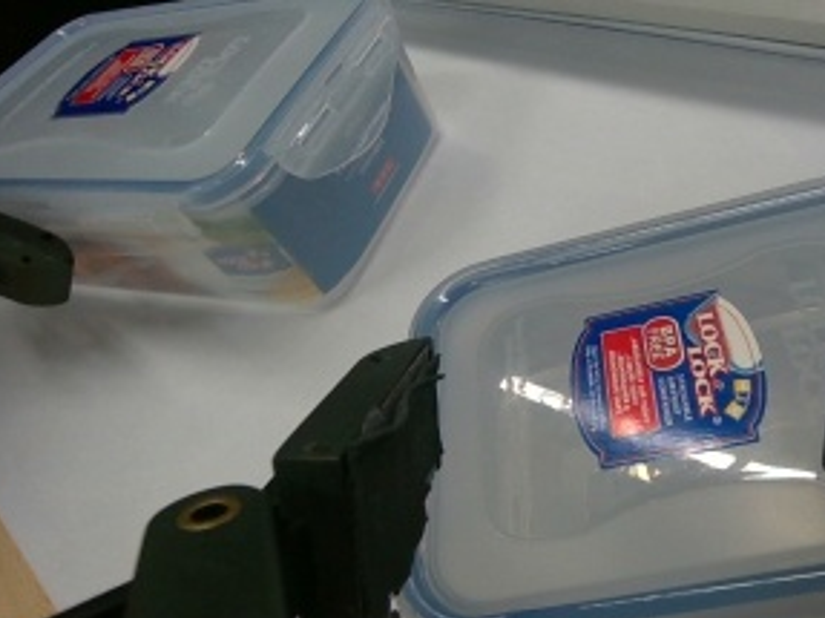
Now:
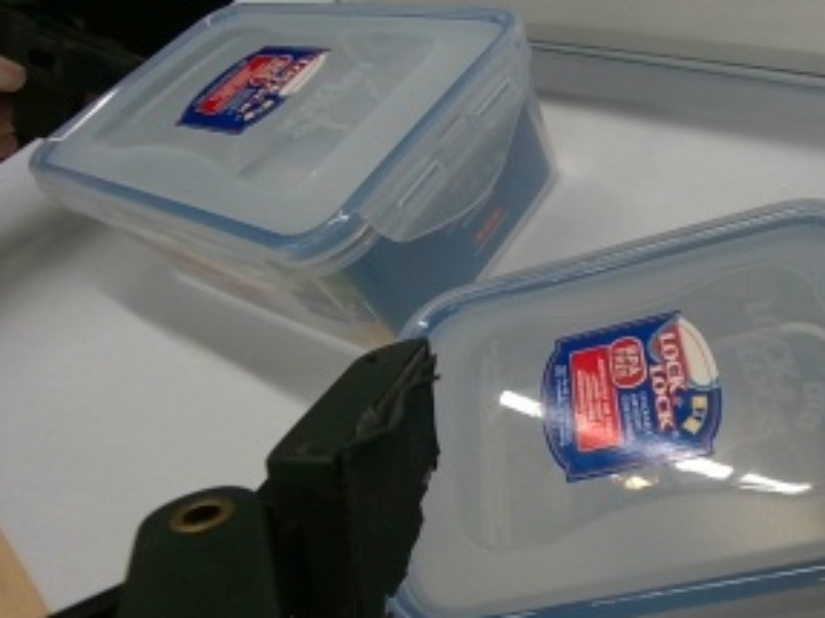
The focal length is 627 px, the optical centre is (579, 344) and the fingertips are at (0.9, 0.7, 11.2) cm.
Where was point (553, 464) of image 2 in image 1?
[585, 450]
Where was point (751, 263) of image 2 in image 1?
[793, 240]
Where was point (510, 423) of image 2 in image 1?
[535, 407]
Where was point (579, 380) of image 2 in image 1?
[611, 362]
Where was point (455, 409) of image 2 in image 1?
[474, 393]
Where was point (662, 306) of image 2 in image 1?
[697, 285]
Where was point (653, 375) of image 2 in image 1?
[692, 357]
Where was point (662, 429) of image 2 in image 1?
[703, 414]
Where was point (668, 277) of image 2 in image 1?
[702, 254]
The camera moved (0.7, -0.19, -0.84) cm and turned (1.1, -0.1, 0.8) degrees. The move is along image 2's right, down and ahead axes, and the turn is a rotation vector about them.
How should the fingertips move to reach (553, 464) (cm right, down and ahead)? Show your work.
In image 1: (585, 450)
Lens distortion: small
With the camera's turn undone = (585, 450) rotated by (-1.1, 0.1, -0.8) degrees = (588, 462)
Shift in x = 588 - 553 = 35 px
Pixels from centre = 588 - 579 = 9 px
Depth = (focal length * move right - pixels from centre * move ahead) / shift = (627 * 0.7 - 9 * (-0.84)) / 35 = (438.9 - (-7.56)) / 35 = 446.46 / 35 = 12.8 cm
Right of the camera = (x - centre x) * depth / focal length = (553 - 579) * 12.8 / 627 = -0.5 cm
Down from the camera = (y - centre y) * depth / focal length = (464 - 344) * 12.8 / 627 = 2.4 cm
From the fingertips = (right, down, depth) - fingertips = (-0.5, 2.4, 12.8) - (0.9, 0.7, 11.2) = (-1.4, 1.7, 1.6) cm
Would the fingertips close on that exact spot? no
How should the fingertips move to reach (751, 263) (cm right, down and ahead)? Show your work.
In image 1: (793, 240)
Lens distortion: small
With the camera's turn undone = (793, 240) rotated by (-1.1, 0.1, -0.8) degrees = (792, 249)
Shift in x = 792 - 751 = 41 px
Pixels from centre = 792 - 579 = 213 px
Depth = (focal length * move right - pixels from centre * move ahead) / shift = (627 * 0.7 - 213 * (-0.84)) / 41 = (438.9 - (-178.92)) / 41 = 617.82 / 41 = 15.1 cm
Right of the camera = (x - centre x) * depth / focal length = (751 - 579) * 15.1 / 627 = 4.1 cm
Down from the camera = (y - centre y) * depth / focal length = (263 - 344) * 15.1 / 627 = -2.0 cm
From the fingertips = (right, down, depth) - fingertips = (4.1, -2.0, 15.1) - (0.9, 0.7, 11.2) = (3.2, -2.7, 3.9) cm
Would the fingertips close on that exact spot? no
